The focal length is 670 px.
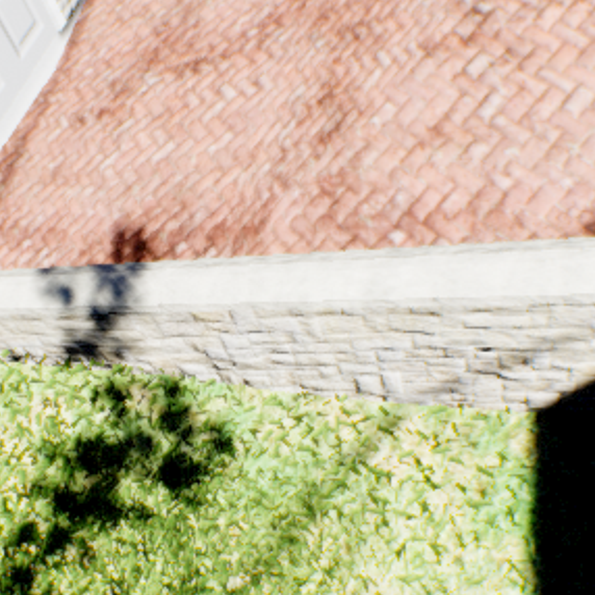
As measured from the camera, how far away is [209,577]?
381 cm

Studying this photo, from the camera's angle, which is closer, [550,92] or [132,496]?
[132,496]

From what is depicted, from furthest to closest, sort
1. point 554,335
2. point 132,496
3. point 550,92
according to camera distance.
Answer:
point 550,92 → point 132,496 → point 554,335

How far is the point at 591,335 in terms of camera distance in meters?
3.58

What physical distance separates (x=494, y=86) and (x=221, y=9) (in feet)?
9.81

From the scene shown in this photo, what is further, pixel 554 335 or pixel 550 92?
pixel 550 92

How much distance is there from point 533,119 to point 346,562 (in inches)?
130

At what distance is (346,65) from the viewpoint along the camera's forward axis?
5.72 meters

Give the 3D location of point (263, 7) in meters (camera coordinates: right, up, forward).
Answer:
(-0.38, 2.77, 6.60)

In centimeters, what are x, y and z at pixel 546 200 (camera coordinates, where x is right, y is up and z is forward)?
(157, 61, 474)

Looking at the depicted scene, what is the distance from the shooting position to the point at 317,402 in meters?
4.41

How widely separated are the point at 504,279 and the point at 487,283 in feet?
0.25

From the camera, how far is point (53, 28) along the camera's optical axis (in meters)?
7.05

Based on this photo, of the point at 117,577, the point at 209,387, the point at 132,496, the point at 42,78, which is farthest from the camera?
the point at 42,78

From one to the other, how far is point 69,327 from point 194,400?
0.98 meters

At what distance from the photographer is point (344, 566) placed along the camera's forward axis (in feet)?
12.4

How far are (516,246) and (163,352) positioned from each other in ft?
7.19

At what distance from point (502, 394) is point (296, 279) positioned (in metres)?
1.41

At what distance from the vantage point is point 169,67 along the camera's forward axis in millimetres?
6497

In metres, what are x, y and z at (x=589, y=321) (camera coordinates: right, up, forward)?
(1.37, -0.13, 3.49)

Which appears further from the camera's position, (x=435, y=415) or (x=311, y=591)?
(x=435, y=415)

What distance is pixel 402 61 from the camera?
18.2 ft

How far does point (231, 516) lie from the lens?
4.02 metres
